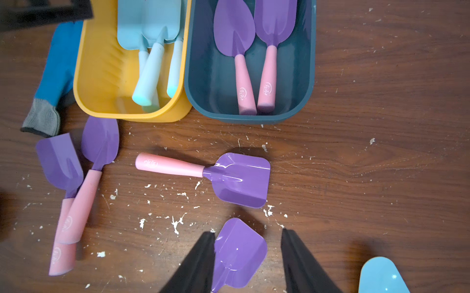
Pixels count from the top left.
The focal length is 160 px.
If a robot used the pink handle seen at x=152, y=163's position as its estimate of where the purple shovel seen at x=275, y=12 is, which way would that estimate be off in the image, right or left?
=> left
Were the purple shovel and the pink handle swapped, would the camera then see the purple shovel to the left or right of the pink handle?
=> left
